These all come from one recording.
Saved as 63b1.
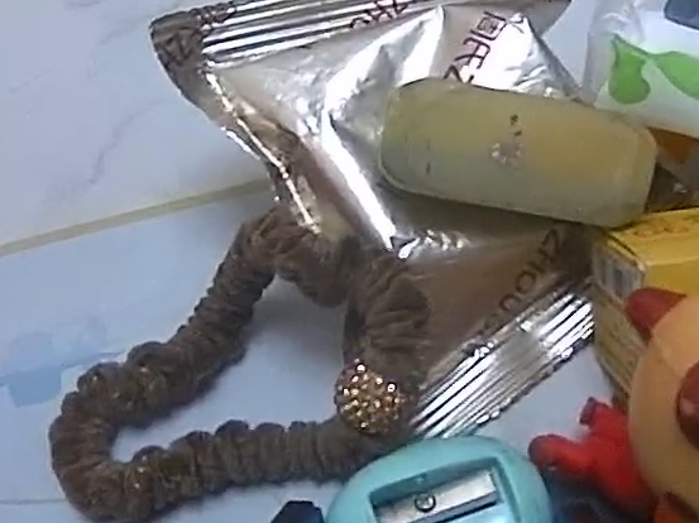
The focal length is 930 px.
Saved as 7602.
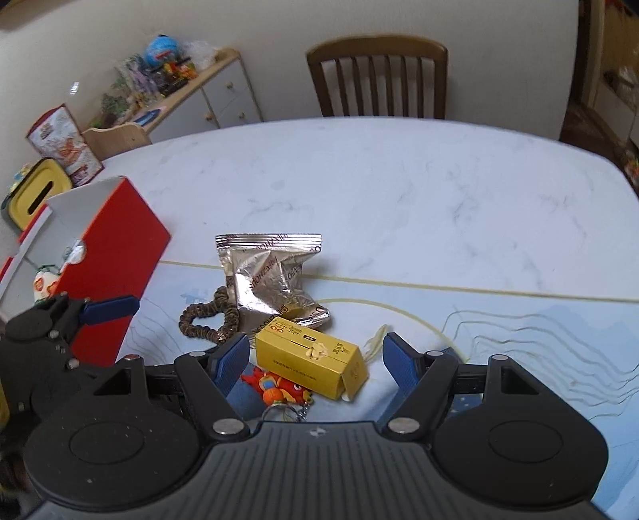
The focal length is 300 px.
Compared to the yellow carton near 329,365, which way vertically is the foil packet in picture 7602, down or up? Up
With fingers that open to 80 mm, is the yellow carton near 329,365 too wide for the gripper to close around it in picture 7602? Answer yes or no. No
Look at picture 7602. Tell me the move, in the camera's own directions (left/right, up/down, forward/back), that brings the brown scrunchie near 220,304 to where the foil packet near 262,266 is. Right: 37 mm, up: 32 mm and back: 2 mm
